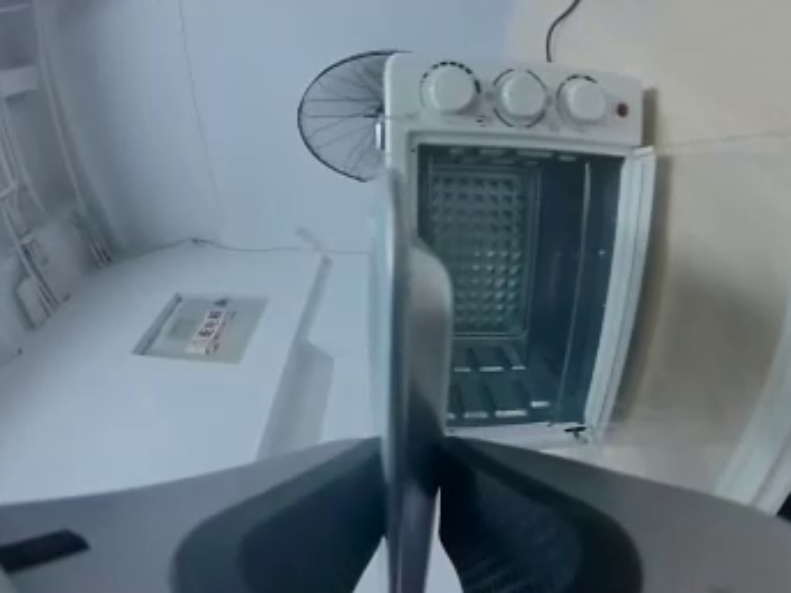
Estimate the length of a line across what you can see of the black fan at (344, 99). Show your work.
Real size ≈ 46.1 cm
Opposite edges: (336, 168), (349, 58)
Apparent size = sqrt((349 - 336)^2 + (168 - 58)^2) = 111 px
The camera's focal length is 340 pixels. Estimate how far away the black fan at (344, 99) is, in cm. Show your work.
Depth = focal length * real size / apparent size = 340 * 46.1 / 111 = 141.2 cm
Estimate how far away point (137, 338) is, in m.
1.411
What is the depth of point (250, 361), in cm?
134.7
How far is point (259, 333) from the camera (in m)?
1.491
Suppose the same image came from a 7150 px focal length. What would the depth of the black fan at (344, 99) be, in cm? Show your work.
Depth = focal length * real size / apparent size = 7150 * 46.1 / 111 = 2969.5 cm
